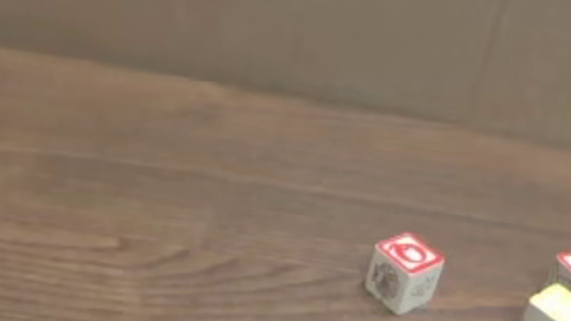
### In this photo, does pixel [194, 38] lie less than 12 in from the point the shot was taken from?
no

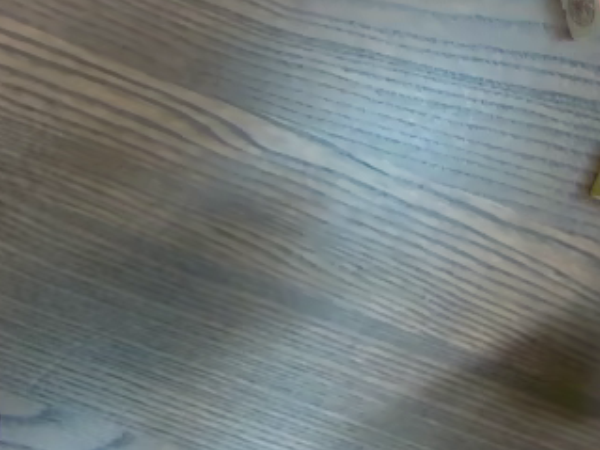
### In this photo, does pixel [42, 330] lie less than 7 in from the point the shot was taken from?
no

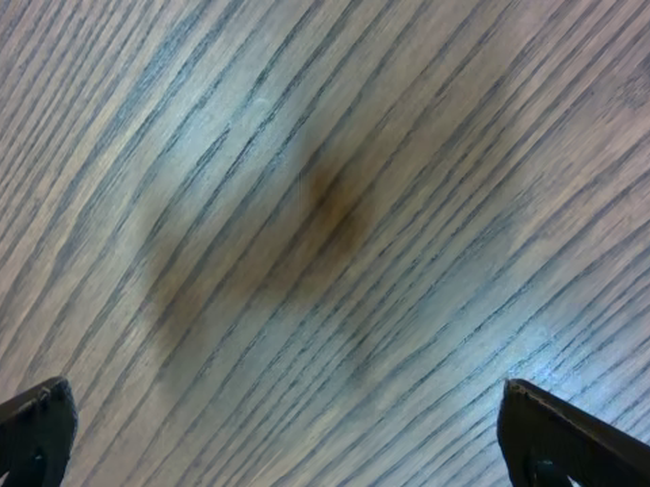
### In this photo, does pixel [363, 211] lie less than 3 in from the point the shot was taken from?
no

